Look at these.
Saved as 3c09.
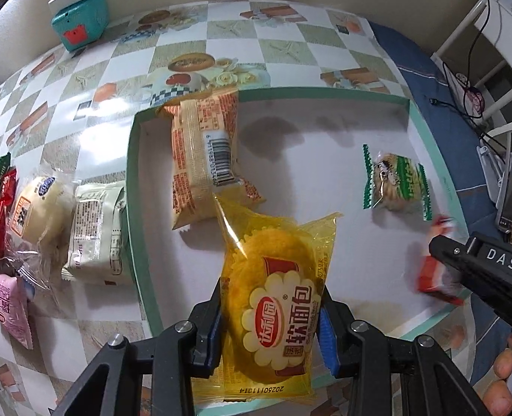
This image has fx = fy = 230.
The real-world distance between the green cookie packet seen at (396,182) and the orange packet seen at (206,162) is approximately 156 millimeters.
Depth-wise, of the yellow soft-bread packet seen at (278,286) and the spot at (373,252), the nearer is the yellow soft-bread packet seen at (278,286).
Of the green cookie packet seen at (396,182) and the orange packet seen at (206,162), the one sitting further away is the green cookie packet.
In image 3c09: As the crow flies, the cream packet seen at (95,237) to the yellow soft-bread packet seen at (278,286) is 137 millimeters.
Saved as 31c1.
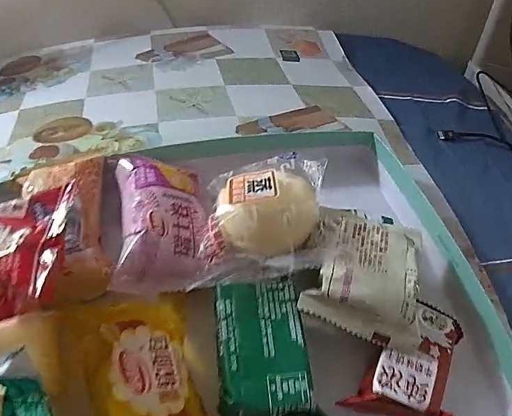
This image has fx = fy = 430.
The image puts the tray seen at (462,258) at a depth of 252 millimeters.
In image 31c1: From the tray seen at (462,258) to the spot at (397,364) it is 96 millimeters.
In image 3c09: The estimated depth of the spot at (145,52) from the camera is 221 millimeters.
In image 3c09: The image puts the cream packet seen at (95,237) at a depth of 138 millimeters.
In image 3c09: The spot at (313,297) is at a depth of 89 millimeters.
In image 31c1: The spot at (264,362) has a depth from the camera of 187 millimeters.
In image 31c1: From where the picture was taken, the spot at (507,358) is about 212 millimeters away.
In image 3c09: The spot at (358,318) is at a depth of 158 millimeters.
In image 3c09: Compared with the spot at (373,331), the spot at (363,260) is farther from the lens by 107 millimeters.
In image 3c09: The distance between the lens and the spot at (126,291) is 148 millimeters.
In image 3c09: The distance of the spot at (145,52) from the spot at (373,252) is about 343 millimeters.
